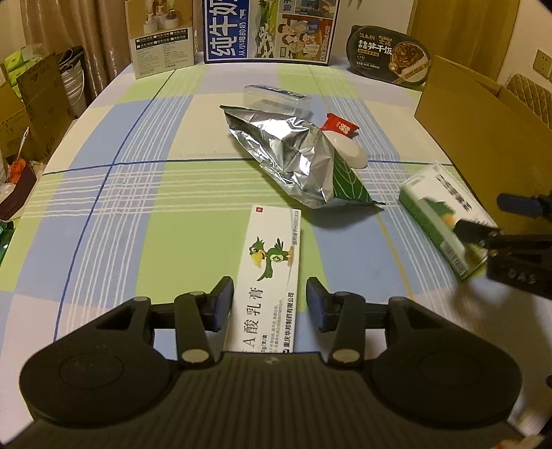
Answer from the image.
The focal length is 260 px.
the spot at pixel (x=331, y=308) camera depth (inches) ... 4
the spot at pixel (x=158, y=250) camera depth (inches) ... 8
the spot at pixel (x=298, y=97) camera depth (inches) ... 11
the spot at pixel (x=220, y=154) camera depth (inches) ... 11
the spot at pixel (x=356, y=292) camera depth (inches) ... 7
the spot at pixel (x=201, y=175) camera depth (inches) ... 10
